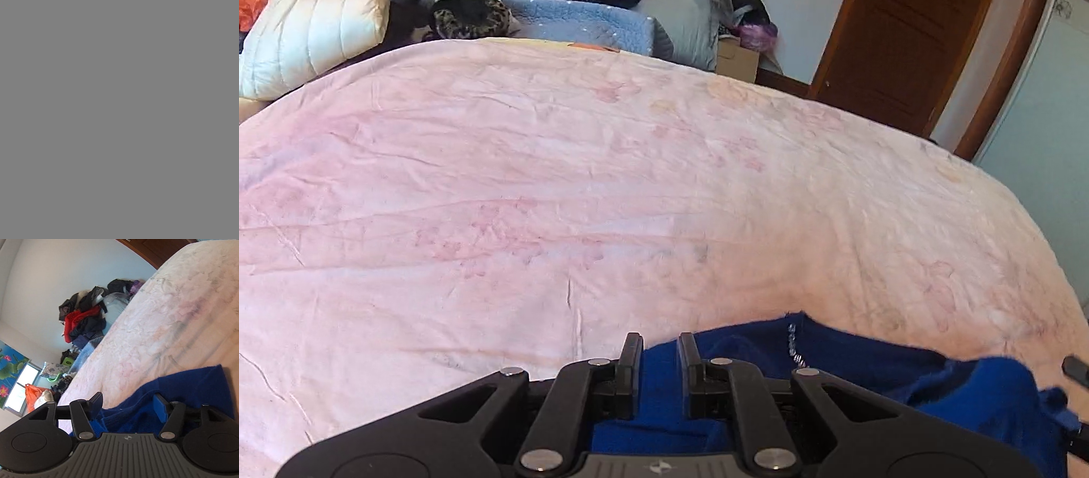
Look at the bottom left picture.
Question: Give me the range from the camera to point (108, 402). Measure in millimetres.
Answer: Maybe 319 mm.

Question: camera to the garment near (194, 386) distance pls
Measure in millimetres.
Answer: I'd estimate 137 mm.

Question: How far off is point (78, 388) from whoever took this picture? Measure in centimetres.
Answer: Maybe 63.8 cm.

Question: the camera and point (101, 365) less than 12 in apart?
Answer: No

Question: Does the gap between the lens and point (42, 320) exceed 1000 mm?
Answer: Yes

